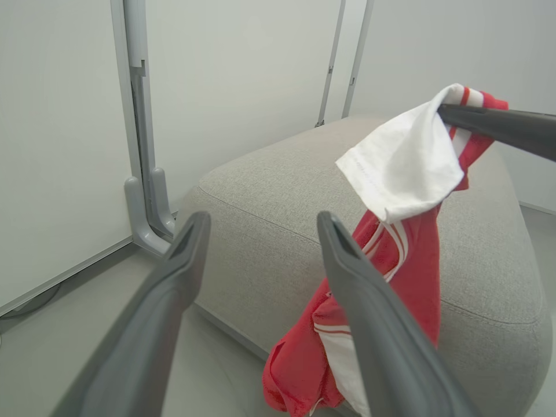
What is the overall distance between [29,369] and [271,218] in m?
0.543

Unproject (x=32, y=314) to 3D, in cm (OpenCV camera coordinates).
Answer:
(-53.7, 23.3, 59.6)

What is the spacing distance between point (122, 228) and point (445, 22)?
4.552 ft

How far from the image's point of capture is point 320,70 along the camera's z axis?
4.401 feet

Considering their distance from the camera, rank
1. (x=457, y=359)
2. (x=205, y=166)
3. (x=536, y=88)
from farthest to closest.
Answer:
(x=536, y=88)
(x=205, y=166)
(x=457, y=359)

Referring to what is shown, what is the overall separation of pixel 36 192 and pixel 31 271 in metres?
0.168

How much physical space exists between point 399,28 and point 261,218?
1.230 metres

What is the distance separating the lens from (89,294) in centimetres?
66.2

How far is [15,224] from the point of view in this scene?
49.2 cm

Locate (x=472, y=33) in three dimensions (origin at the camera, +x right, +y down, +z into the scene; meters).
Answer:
(0.763, -0.684, 1.070)

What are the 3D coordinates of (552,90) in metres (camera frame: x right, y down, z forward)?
(1.041, -0.447, 1.032)

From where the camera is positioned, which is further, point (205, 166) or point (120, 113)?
point (205, 166)

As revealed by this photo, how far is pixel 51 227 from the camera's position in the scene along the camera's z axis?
551 mm

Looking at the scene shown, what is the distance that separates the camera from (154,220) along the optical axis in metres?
0.786

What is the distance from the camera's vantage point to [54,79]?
0.465 metres

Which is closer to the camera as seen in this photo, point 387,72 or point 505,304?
point 505,304

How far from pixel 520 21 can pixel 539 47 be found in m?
0.116

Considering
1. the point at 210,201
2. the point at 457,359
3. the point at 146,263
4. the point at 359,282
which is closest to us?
the point at 359,282

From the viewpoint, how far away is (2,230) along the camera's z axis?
1.559 feet

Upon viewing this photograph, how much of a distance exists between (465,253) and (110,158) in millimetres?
676

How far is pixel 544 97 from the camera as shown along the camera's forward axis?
3.453ft

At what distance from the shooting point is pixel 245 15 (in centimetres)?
79.2
